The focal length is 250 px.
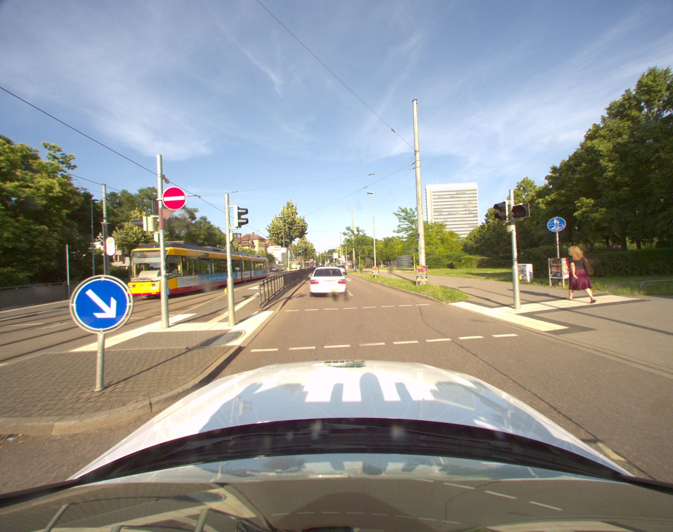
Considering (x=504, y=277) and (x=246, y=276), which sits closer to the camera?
(x=504, y=277)

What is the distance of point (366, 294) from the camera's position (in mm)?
12725

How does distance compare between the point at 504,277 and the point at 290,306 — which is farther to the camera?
the point at 504,277

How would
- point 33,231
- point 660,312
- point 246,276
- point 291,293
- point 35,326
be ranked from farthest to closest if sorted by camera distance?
1. point 246,276
2. point 33,231
3. point 291,293
4. point 35,326
5. point 660,312

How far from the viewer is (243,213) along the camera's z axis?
6733mm

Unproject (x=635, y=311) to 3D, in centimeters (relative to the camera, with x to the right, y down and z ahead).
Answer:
(696, 108, 595)

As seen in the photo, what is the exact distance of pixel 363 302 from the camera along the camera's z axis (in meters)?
10.1

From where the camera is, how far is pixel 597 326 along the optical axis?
16.9ft

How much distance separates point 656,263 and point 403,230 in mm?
21489

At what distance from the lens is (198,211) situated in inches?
269

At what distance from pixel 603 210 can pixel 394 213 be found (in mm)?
20078

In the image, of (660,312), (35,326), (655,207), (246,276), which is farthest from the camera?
(246,276)

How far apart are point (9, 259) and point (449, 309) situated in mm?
30165

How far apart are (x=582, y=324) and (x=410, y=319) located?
141 inches

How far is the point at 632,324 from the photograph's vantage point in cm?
511

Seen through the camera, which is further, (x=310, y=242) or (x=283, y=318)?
(x=310, y=242)

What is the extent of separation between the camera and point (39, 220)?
68.4ft

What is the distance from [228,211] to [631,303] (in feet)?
35.9

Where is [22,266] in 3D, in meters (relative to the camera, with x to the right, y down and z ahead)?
(-24.56, 0.14, 19.41)

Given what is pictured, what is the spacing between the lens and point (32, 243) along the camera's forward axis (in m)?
21.9

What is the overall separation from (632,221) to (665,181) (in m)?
2.95

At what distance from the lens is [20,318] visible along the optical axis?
927 cm

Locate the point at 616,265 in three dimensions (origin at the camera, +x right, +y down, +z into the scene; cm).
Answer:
(1536, 4, 1405)
